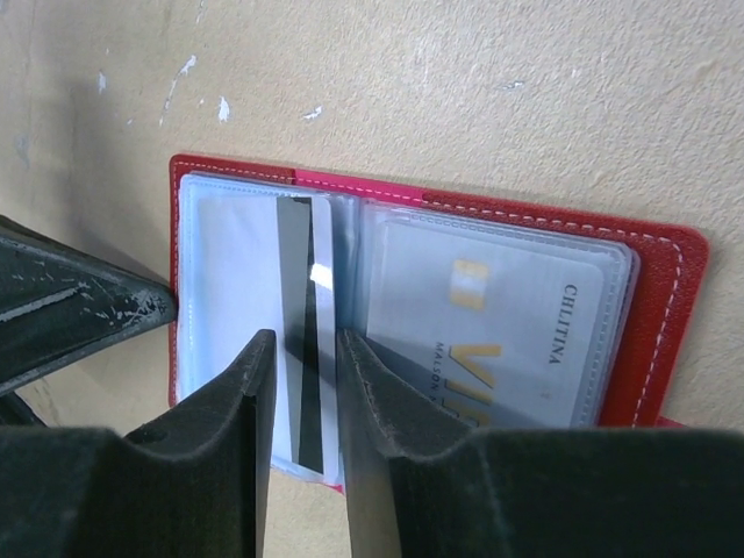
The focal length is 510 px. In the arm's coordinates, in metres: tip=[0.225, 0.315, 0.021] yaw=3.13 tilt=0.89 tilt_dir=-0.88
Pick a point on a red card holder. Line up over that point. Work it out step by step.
Red card holder: pixel (669, 244)
Spot straight below the gripper: (309, 337)
Error right in the image ≈ 0.084 m
Error up in the image ≈ 0.036 m
Image right, in the arm's axes = (cos(yaw), sin(yaw)) = (cos(3.13), sin(3.13)) = (-1.000, 0.012)
Image up, in the arm's axes = (-sin(yaw), cos(yaw)) = (-0.012, -1.000)
Move = error right × image right + error up × image up = 0.084 × (-1.000, 0.012) + 0.036 × (-0.012, -1.000) = (-0.084, -0.035) m
Target = tip + move = (0.225, 0.315) + (-0.084, -0.035) = (0.141, 0.280) m
Length of the move = √((-0.084)² + (-0.035)²) = 0.091 m
Already lined up (within 0.02 m)? 0.091 ≥ 0.02, so no
